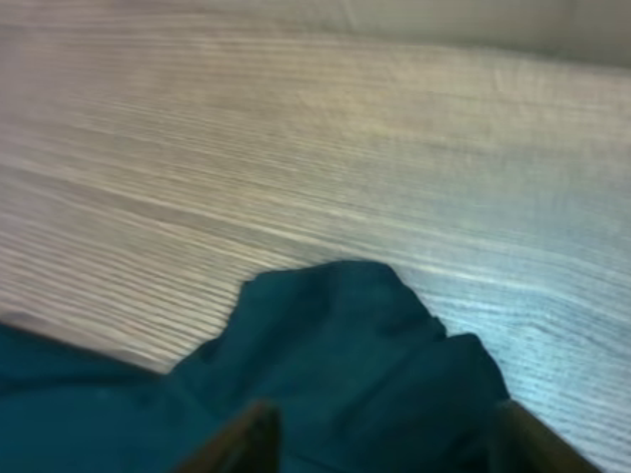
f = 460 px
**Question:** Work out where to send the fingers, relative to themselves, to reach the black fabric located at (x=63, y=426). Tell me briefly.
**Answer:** 18.3 cm left, 12.6 cm down and 12.3 cm forward, relative to the hand.

